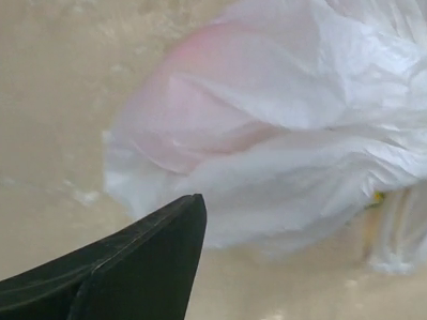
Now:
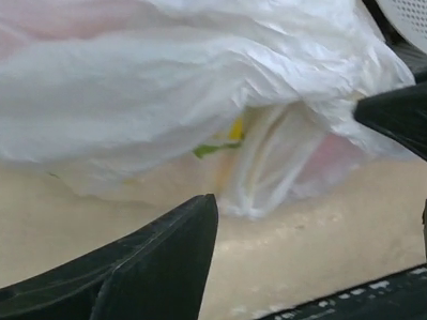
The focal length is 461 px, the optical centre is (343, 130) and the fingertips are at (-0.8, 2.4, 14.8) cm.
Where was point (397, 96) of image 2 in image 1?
out of view
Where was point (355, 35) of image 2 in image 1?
out of view
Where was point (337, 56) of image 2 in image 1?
out of view
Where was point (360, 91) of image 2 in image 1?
out of view
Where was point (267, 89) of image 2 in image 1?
[390, 178]
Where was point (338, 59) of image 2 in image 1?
out of view
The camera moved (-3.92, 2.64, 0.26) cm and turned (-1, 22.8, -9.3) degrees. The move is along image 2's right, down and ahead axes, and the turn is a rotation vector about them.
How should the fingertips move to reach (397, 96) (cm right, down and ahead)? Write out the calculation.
Same point in image 1: out of view, so can't triangulate
Depth ≈ 23.6 cm
Right of the camera = (x - centre x) * depth / focal length = (397 - 343) * 23.6 / 461 = 2.8 cm
Down from the camera = (y - centre y) * depth / focal length = (96 - 130) * 23.6 / 461 = -1.7 cm
Offset = (right, down, depth) - fingertips = (2.8, -1.7, 23.6) - (-0.8, 2.4, 14.8) = (3.6, -4.1, 8.8) cm
Between the fingers? no
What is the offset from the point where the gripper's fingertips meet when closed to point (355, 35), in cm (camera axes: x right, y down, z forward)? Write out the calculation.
Same point in image 1: out of view, so can't triangulate
Depth ≈ 22.6 cm
Right of the camera = (x - centre x) * depth / focal length = (355 - 343) * 22.6 / 461 = 0.6 cm
Down from the camera = (y - centre y) * depth / focal length = (35 - 130) * 22.6 / 461 = -4.7 cm
Offset = (right, down, depth) - fingertips = (0.6, -4.7, 22.6) - (-0.8, 2.4, 14.8) = (1.4, -7.1, 7.8) cm
Between the fingers? no
